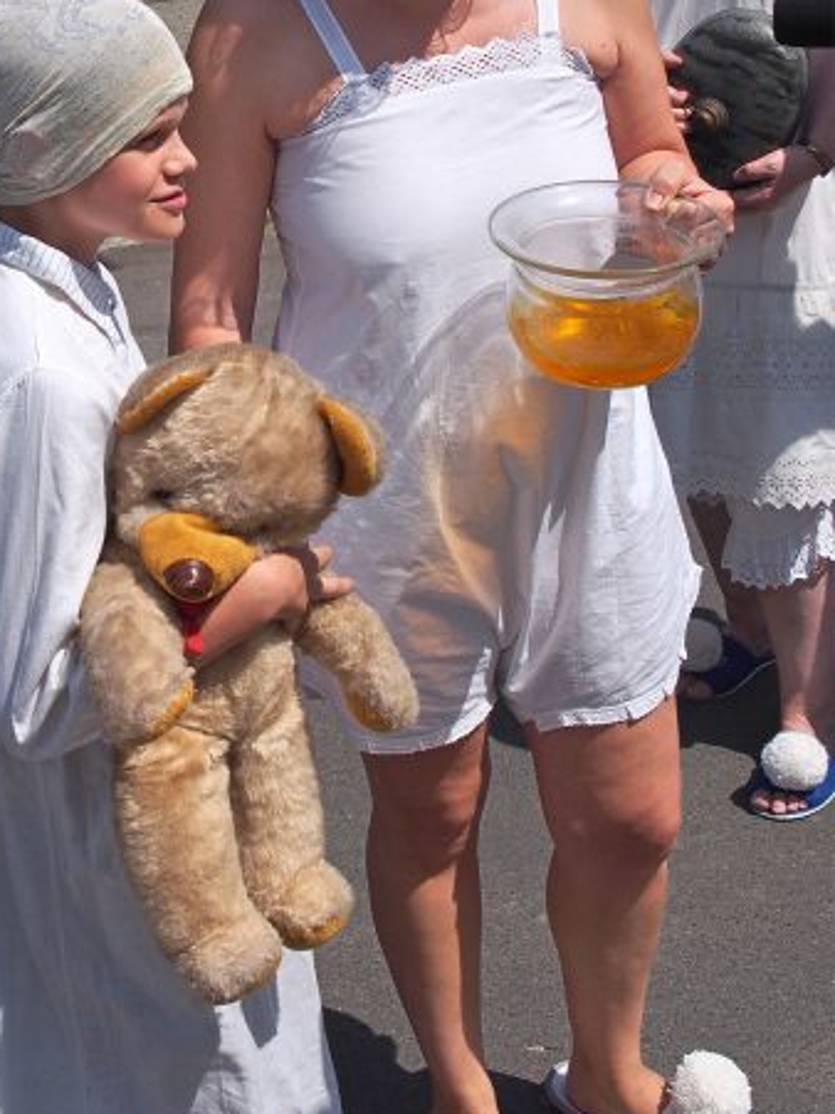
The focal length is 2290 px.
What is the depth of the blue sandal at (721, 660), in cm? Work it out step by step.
Edges: (706, 608), (706, 701)
True size ≈ 18.7 cm
Size in pixels = 701 − 608 = 93 px
Depth = focal length × true size ÷ size in pixels = 2290 × 18.7 ÷ 93 = 460.5 cm
